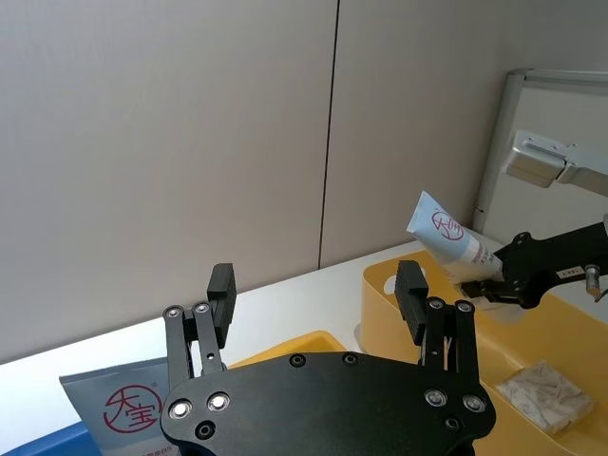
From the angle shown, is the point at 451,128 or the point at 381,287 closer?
the point at 381,287

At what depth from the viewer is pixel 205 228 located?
55.1cm

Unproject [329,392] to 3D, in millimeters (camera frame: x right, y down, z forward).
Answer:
(8, 48, 109)

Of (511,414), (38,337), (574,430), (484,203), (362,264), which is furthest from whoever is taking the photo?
(484,203)

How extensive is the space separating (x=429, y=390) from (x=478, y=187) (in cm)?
92.6

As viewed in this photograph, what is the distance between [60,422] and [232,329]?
226 mm

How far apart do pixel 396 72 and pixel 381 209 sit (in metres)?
0.259

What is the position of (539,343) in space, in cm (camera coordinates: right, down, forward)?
(29.5, 14.3, 46.2)

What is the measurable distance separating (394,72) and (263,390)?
0.616 metres

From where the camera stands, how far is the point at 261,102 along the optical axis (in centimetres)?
51.4

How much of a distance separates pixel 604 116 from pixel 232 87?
640mm

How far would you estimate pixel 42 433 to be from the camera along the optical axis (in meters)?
0.387

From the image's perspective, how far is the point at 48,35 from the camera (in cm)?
36.1

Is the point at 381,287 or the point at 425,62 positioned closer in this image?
the point at 381,287

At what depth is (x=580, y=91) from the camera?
2.205 feet

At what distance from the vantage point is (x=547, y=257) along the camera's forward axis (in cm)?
31.4

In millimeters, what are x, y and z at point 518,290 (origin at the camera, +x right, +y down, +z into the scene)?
(189, 54, 326)

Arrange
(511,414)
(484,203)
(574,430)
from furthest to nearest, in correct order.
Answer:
(484,203)
(574,430)
(511,414)

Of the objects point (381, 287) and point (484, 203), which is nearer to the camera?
point (381, 287)

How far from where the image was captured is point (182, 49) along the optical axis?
0.431 metres

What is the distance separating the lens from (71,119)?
400 millimetres

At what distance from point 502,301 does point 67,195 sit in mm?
480

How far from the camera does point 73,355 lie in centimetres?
48.3
